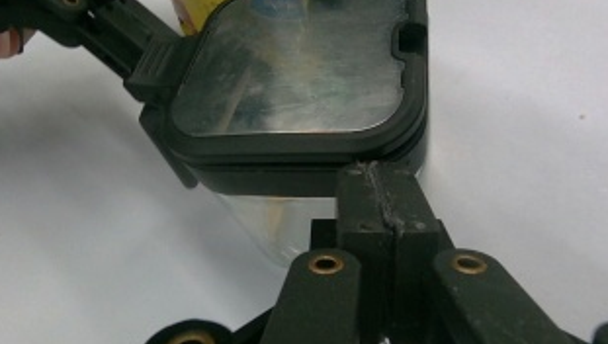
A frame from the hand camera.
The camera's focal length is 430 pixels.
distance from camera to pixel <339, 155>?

9.0 centimetres

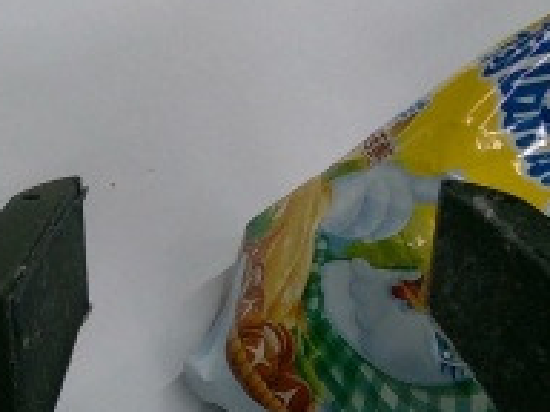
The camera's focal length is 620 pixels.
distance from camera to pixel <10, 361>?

7.0 centimetres

